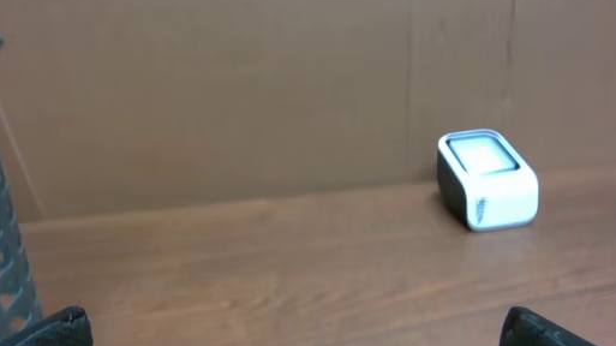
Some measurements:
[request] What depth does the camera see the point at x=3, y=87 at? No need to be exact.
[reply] Approximately 23 inches
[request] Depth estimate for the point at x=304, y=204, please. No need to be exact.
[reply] Approximately 24 inches
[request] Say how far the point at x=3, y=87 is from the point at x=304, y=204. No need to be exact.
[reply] Approximately 20 inches
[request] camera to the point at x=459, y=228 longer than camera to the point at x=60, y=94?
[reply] No
